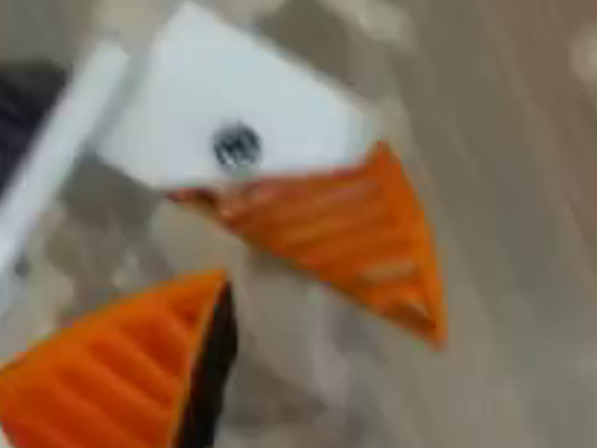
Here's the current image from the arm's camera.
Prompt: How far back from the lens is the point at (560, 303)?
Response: The picture puts the point at (560, 303) at a depth of 0.419 meters.

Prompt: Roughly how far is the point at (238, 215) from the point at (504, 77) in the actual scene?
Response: As the crow flies, the point at (238, 215) to the point at (504, 77) is 0.185 meters.

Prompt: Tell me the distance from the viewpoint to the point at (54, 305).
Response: From where the picture was taken, the point at (54, 305) is about 0.445 meters away.

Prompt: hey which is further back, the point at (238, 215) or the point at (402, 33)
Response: Ranking the point at (238, 215) and the point at (402, 33) by depth, the farther comes out as the point at (402, 33).

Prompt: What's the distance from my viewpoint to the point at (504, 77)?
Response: Measured from the camera, the point at (504, 77) is 0.401 meters away.

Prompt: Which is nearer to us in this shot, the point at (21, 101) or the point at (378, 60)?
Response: Weighing the point at (21, 101) against the point at (378, 60) for camera distance, the nearer is the point at (21, 101).

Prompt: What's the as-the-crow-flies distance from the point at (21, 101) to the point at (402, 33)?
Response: The straight-line distance between the point at (21, 101) and the point at (402, 33) is 0.205 meters.

